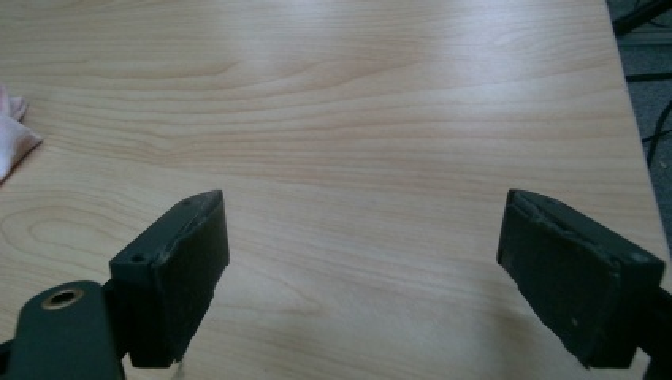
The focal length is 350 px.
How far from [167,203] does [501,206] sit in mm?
141

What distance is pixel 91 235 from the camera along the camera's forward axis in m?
0.154

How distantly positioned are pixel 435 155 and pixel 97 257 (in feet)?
0.490

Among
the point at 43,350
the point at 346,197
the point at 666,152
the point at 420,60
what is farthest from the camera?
the point at 666,152

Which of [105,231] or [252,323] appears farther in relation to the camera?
[105,231]

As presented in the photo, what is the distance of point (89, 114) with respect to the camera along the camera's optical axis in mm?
213

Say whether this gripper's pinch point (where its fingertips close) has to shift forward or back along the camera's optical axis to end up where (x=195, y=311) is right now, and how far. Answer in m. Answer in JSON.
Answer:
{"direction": "back", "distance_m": 0.036}

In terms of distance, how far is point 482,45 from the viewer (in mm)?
179

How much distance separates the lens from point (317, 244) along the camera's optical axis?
13.0 centimetres

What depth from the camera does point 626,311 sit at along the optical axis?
0.061 metres

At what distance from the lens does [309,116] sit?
172mm

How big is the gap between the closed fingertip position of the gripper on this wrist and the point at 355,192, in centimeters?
2.8

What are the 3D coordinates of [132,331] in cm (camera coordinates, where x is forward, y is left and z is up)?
(6.5, 3.9, -2.7)

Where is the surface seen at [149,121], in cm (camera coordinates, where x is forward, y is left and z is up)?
(19.7, 10.6, 3.9)

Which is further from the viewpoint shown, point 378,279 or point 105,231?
point 105,231

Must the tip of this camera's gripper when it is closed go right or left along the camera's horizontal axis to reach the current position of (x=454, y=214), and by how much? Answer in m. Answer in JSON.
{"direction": "right", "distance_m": 0.035}

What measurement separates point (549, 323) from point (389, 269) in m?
0.052

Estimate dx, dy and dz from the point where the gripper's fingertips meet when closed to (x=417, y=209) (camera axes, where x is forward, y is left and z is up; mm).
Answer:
(18, -22, -1)

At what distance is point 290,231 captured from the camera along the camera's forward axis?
0.135 metres

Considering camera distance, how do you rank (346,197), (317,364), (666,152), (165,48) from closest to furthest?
1. (317,364)
2. (346,197)
3. (165,48)
4. (666,152)

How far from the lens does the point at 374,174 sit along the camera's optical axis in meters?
0.143

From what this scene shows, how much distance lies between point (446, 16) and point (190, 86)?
158 mm

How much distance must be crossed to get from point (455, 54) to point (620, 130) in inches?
3.21

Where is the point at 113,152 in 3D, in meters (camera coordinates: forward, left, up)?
(0.186, 0.121, 0.020)

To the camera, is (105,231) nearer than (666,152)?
Yes

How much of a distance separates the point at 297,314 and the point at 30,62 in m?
0.317

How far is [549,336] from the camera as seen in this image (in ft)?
0.323
